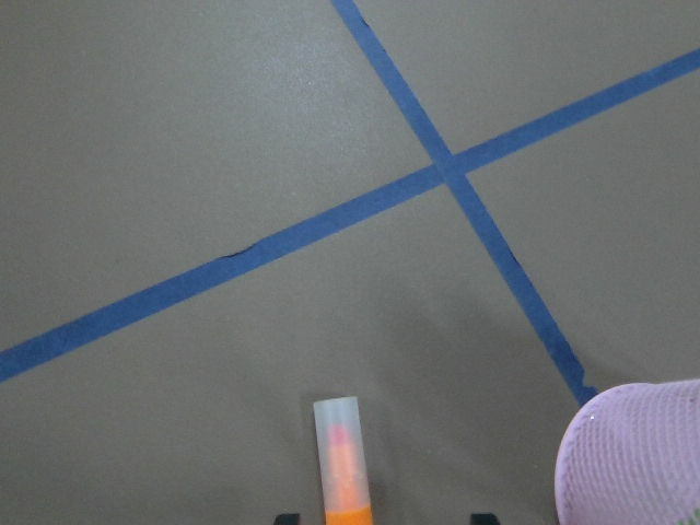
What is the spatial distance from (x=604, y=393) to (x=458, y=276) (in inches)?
2.85

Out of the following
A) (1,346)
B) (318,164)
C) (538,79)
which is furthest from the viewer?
(538,79)

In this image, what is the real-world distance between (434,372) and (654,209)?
0.429ft

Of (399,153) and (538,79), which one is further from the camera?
(538,79)

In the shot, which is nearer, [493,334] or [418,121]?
[493,334]

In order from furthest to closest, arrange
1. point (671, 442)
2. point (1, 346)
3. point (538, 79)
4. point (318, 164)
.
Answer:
point (538, 79) > point (318, 164) > point (1, 346) > point (671, 442)

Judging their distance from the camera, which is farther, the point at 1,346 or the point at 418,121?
the point at 418,121

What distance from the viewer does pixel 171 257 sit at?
19.5 cm

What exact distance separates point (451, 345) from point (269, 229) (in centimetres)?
8.6

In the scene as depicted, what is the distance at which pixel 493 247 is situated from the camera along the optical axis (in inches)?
8.46

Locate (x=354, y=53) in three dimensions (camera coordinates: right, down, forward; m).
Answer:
(0.002, -0.098, 0.234)

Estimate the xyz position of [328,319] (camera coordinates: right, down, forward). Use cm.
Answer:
(-0.8, 2.1, 19.6)

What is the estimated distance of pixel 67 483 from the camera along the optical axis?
169 millimetres

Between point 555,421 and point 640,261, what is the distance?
0.271 feet

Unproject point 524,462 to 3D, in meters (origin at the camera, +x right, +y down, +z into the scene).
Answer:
(0.066, 0.074, 0.191)

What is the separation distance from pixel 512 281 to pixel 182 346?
5.26 inches

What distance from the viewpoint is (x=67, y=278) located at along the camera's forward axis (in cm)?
18.8

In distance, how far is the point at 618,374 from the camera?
0.206 metres

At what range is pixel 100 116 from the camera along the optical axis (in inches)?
8.19

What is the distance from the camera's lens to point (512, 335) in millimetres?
205

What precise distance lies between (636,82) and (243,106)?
19.2 centimetres

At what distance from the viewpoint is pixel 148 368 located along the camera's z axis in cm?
18.2

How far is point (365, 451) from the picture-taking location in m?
0.185
